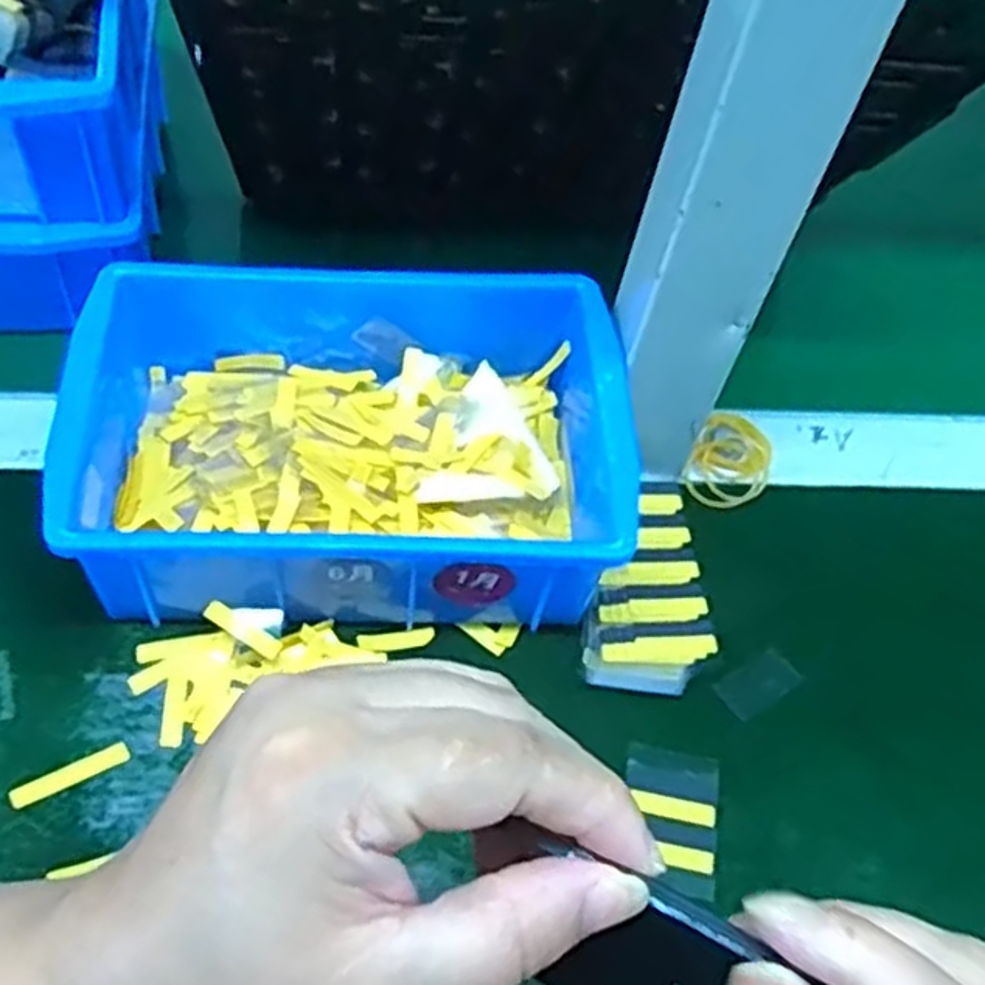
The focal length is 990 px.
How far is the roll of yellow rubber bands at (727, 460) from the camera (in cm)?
43.2
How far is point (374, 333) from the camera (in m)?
0.351
